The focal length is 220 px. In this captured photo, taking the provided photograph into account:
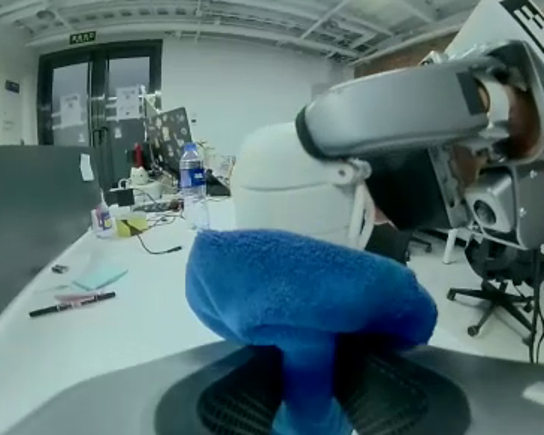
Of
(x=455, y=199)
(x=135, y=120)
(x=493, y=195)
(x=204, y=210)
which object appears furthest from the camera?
(x=135, y=120)

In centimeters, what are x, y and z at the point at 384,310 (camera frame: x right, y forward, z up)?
(4.1, 7.4, -3.5)

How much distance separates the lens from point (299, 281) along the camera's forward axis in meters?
0.08

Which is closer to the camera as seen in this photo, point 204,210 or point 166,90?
point 204,210

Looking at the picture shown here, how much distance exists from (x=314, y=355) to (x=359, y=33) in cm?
405.8

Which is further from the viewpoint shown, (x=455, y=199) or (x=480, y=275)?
(x=480, y=275)

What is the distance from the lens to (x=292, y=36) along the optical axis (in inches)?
110.22

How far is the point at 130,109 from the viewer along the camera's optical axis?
9.396 feet

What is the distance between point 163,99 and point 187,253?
3.29m

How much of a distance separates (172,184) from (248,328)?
4.198 ft

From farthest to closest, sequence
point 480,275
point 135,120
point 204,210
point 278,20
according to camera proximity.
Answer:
point 135,120, point 278,20, point 480,275, point 204,210

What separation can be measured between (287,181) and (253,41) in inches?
157.19

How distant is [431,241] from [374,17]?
304.9 centimetres

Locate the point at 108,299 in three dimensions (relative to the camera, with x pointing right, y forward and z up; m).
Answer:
(-0.257, 0.308, -0.125)

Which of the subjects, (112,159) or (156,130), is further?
(112,159)

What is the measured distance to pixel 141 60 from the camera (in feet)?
8.89

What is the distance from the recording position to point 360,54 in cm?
314.3

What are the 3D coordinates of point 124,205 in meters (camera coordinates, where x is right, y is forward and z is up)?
(-0.572, 0.816, 0.047)

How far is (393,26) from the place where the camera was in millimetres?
2349

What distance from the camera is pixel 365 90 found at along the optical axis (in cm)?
7.3

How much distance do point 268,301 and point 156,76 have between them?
3.79 m

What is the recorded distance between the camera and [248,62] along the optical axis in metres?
3.09

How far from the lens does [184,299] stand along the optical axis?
1.044 feet
